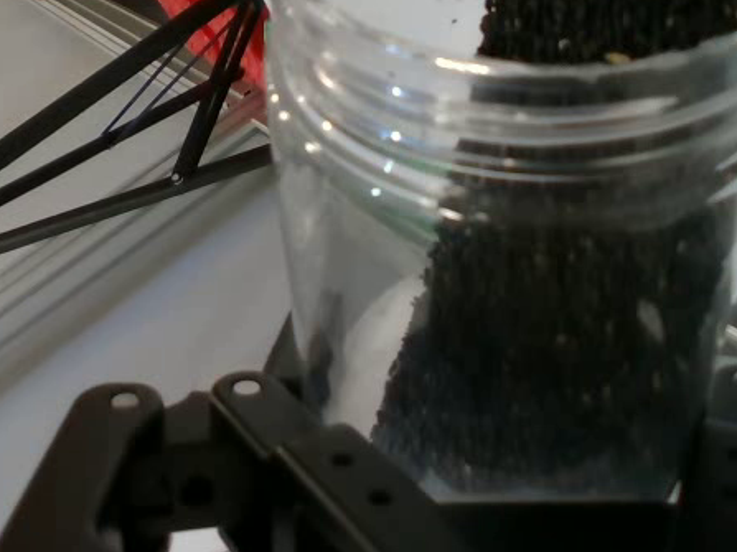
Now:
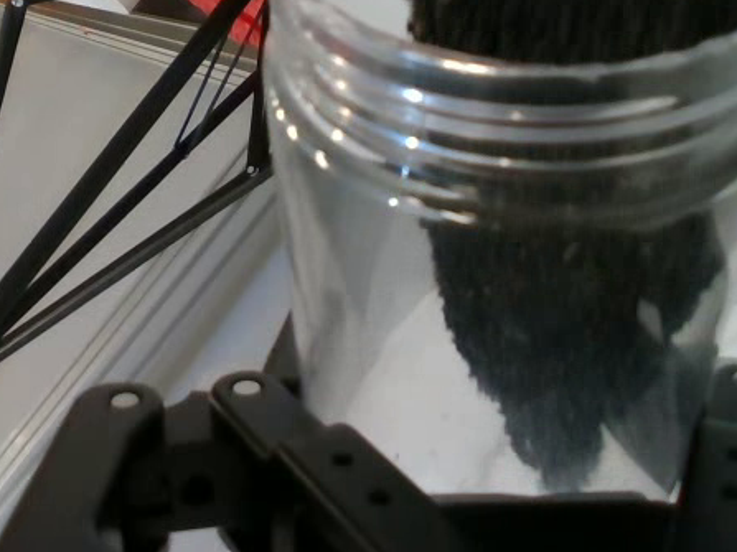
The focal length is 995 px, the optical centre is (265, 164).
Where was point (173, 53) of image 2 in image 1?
[125, 45]
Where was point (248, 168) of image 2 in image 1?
[173, 175]
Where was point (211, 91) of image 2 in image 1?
[153, 92]
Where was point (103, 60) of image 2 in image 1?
[48, 29]
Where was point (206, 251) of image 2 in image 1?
[103, 246]
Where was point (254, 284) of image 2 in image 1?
[141, 291]
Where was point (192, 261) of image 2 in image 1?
[85, 251]
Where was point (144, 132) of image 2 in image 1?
[77, 112]
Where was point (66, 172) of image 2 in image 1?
out of view
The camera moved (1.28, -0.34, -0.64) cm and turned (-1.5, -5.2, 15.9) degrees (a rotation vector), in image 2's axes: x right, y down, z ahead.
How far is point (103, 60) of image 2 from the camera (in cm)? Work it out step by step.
In image 1: (48, 29)
Lens distortion: small
Corrected for the turn = (48, 29) rotated by (1.5, 5.2, -15.9) degrees = (108, 57)
Disparity in x = 108 - 103 = 5 px, too small to triangulate
Estimated depth ≈ 190.3 cm
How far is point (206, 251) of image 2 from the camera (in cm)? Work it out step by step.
In image 1: (103, 246)
Lens distortion: small
Corrected for the turn = (103, 246) rotated by (1.5, 5.2, -15.9) degrees = (218, 248)
Disparity in x = 218 - 206 = 12 px
Pixels from centre = 218 - 265 = -47 px
Depth = (focal length · move right - pixels from centre · move ahead) / disparity = (995 · 1.28 - (-47) · (-0.64)) / 12 = (1273.6 - 30.08) / 12 = 1243.52 / 12 = 103.6 cm
